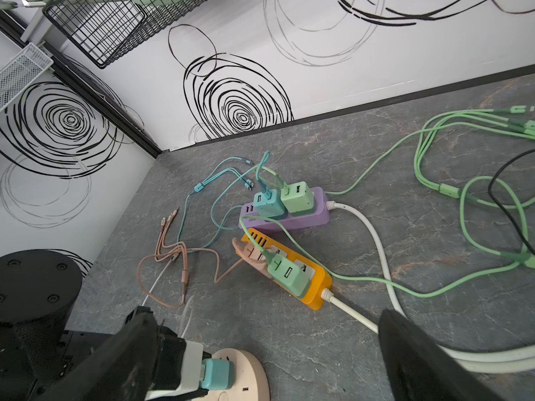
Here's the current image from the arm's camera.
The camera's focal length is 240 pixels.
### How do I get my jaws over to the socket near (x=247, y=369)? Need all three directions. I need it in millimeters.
Left by 22 millimeters / down by 233 millimeters / forward by 105 millimeters.

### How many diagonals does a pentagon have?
A pentagon has five diagonals.

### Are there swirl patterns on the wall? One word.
Yes

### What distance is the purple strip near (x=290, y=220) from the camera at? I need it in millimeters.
Approx. 379 millimeters.

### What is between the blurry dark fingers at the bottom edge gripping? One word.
Nothing

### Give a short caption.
Colorful chargers and cables on gray surface

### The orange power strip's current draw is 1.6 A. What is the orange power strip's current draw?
1.6 A

